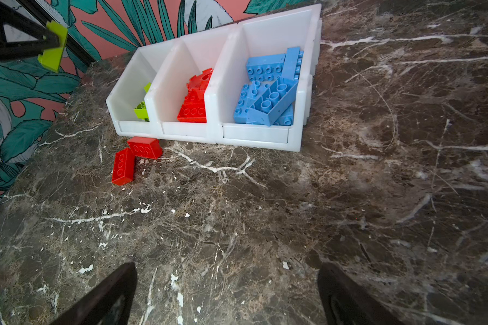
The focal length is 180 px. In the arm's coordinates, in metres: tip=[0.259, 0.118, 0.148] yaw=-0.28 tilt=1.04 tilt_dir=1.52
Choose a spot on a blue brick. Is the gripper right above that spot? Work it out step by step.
Blue brick: pixel (264, 68)
Spot straight below the gripper: (268, 276)
Offset right in the picture ≈ 0.038 m, after correcting for the viewing angle (in raw pixels, the point is left of the landing spot)
Offset up in the picture ≈ 0.280 m
Picture right, in the arm's axes = (cos(yaw), sin(yaw)) = (cos(-0.28), sin(-0.28)) = (0.961, -0.276)
Picture up, in the arm's axes = (-sin(yaw), cos(yaw)) = (0.276, 0.961)
Move = offset right * picture right + offset up * picture up = 0.038 * (0.961, -0.276) + 0.280 * (0.276, 0.961) = (0.114, 0.259) m
Target = tip + move = (0.259, 0.118) + (0.114, 0.259) = (0.373, 0.377) m
Distance to move = sqrt(0.114^2 + 0.259^2) = 0.283 m
Lined up (within 0.02 m)? 0.283 >= 0.02, so no
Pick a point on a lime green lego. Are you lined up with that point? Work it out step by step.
Lime green lego: pixel (49, 59)
Spot straight below the gripper: (268, 276)
Offset right in the picture ≈ -0.277 m
Offset up in the picture ≈ 0.284 m
Picture right, in the arm's axes = (cos(yaw), sin(yaw)) = (cos(-0.28), sin(-0.28)) = (0.961, -0.276)
Picture up, in the arm's axes = (-sin(yaw), cos(yaw)) = (0.276, 0.961)
Move = offset right * picture right + offset up * picture up = -0.277 * (0.961, -0.276) + 0.284 * (0.276, 0.961) = (-0.188, 0.349) m
Target = tip + move = (0.259, 0.118) + (-0.188, 0.349) = (0.071, 0.467) m
Distance to move = sqrt((-0.188)^2 + 0.349^2) = 0.396 m
Lined up (within 0.02 m)? 0.396 >= 0.02, so no
